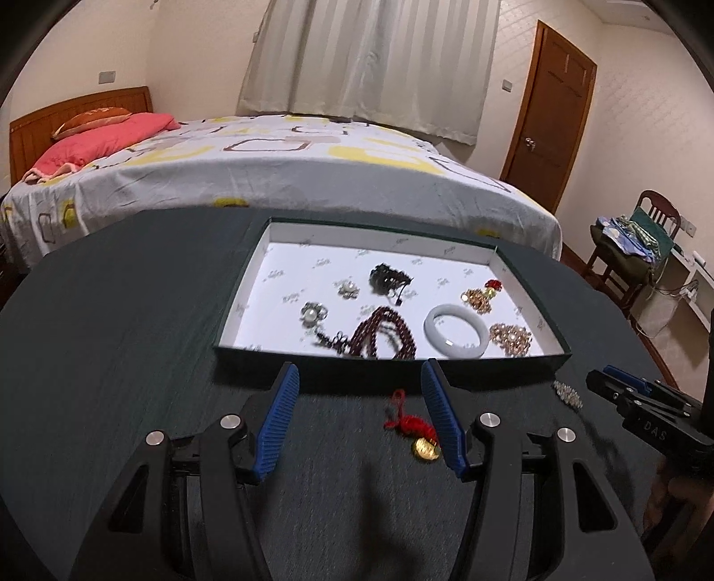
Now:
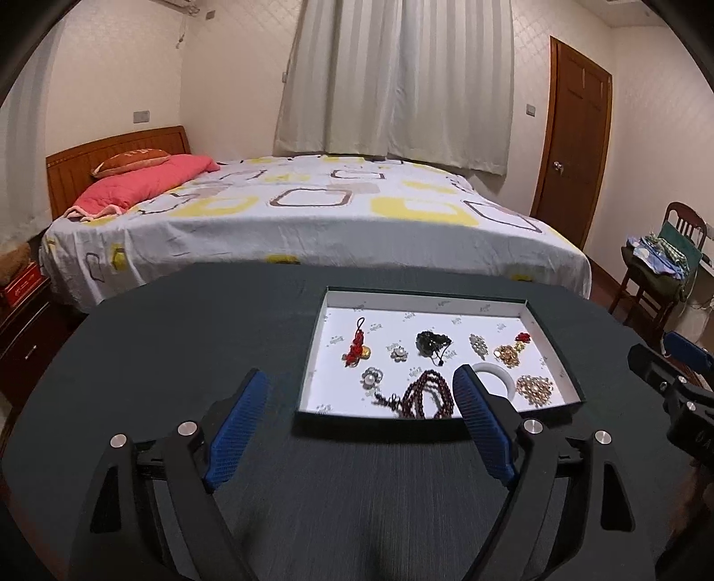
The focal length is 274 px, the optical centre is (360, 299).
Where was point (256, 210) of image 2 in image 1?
[209, 155]
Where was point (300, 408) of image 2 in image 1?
[221, 342]
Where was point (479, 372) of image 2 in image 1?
[444, 316]
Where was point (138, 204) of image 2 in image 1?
[93, 161]
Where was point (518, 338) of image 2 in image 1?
[488, 285]
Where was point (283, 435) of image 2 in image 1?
[205, 378]
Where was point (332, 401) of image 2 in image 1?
[264, 340]
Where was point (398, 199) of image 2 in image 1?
[359, 149]
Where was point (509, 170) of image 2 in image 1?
[479, 141]
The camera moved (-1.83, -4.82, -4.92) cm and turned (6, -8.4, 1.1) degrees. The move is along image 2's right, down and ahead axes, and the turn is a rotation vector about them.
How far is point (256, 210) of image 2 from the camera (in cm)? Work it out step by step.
In image 1: (209, 155)
Lens distortion: too large to triangulate
Depth ≈ 62.8 cm
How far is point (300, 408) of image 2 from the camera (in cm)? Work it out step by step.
In image 1: (221, 342)
Lens distortion: too large to triangulate
Depth ≈ 23.7 cm
